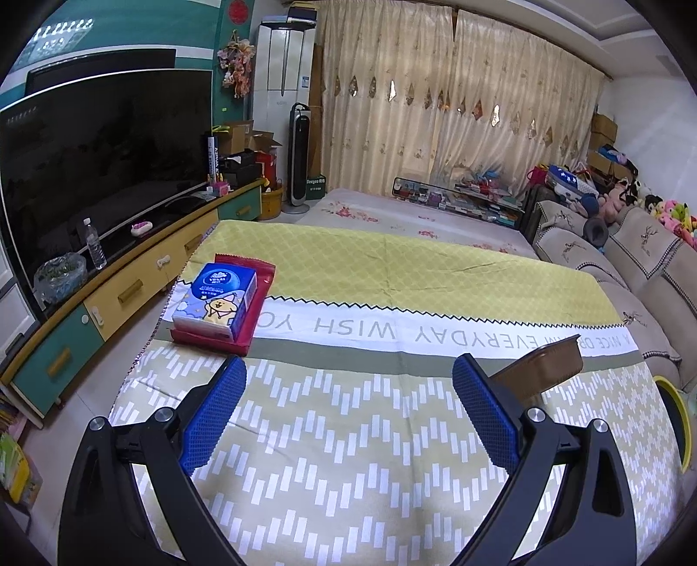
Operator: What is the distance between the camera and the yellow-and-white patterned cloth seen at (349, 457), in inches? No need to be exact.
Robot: Around 5 in
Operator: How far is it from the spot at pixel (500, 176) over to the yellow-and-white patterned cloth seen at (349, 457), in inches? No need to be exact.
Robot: Around 113 in
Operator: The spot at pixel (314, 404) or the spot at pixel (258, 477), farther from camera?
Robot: The spot at pixel (314, 404)
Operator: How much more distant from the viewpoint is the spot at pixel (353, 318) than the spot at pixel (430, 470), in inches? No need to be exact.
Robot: Around 4 in
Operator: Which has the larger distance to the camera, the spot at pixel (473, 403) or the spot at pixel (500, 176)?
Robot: The spot at pixel (500, 176)
